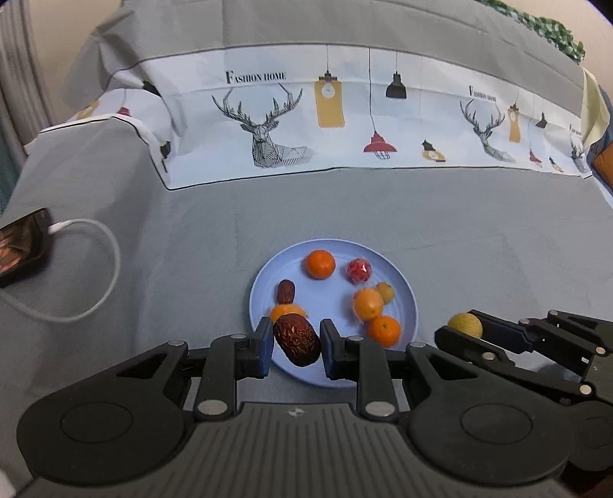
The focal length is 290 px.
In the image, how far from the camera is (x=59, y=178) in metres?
0.24

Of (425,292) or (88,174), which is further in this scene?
(425,292)

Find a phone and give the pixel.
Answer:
[21,247]

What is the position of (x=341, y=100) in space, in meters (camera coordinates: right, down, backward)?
(0.095, -0.342, -0.559)

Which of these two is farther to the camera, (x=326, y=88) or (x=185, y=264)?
(x=326, y=88)

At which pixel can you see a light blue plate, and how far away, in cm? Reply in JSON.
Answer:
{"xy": [312, 375], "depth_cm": 27.9}

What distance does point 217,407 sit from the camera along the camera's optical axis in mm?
60

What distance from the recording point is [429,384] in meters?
0.07

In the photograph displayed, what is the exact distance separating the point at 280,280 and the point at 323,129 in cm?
37.7

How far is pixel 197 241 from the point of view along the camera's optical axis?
0.41 metres

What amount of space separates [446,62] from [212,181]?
63.6cm

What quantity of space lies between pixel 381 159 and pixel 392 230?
8.32 inches

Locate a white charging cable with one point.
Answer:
[118, 260]

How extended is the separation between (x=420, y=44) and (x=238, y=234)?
2.007 feet

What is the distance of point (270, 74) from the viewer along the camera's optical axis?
1.674ft

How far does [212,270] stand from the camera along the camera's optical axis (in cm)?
37.5

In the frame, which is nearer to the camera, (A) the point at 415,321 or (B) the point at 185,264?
(A) the point at 415,321

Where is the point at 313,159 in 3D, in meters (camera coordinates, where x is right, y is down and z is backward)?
(0.029, -0.191, -0.545)

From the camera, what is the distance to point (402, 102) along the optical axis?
57.5 centimetres

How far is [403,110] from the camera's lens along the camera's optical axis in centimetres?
58.4

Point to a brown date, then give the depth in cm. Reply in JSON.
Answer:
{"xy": [297, 339], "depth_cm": 13.3}
